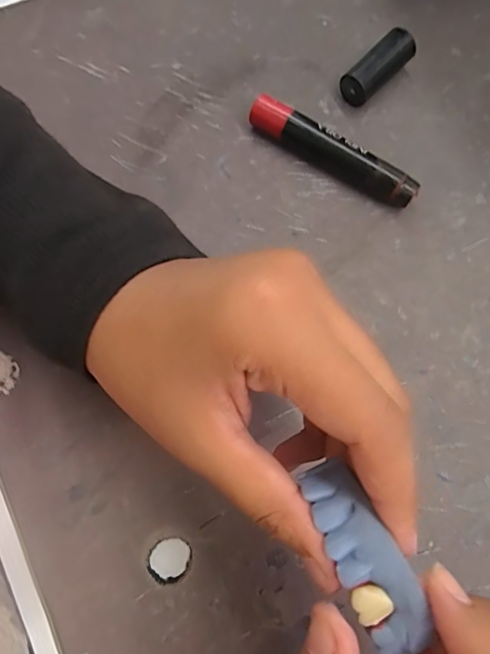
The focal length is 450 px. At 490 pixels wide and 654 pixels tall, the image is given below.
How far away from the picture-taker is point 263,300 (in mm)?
112

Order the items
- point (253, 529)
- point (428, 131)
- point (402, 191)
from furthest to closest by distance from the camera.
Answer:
point (428, 131), point (402, 191), point (253, 529)

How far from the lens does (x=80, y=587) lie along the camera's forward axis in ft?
0.615

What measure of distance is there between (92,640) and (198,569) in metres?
0.050

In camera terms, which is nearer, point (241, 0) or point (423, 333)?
point (423, 333)

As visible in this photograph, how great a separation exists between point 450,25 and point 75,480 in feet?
1.013

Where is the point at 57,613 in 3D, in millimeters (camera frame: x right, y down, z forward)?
(-77, 118, 185)

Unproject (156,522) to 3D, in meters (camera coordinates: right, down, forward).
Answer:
(-0.038, 0.084, 0.194)

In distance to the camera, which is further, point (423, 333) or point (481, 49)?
point (481, 49)

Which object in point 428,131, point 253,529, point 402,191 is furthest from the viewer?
point 428,131

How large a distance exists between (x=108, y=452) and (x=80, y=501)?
23mm

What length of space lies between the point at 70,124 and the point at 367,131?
0.156m

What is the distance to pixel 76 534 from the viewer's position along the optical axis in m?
0.192

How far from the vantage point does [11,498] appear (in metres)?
0.196

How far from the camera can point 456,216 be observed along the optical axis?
0.737 ft

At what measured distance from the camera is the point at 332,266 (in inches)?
8.62

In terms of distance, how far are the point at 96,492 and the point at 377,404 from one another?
0.140 meters

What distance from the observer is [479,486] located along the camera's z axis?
0.643 feet

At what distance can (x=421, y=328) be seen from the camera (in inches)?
8.34

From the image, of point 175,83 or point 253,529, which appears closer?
point 253,529

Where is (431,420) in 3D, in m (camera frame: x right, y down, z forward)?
(0.084, 0.042, 0.202)

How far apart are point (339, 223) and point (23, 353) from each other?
0.163m

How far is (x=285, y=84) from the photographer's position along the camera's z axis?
0.242 metres
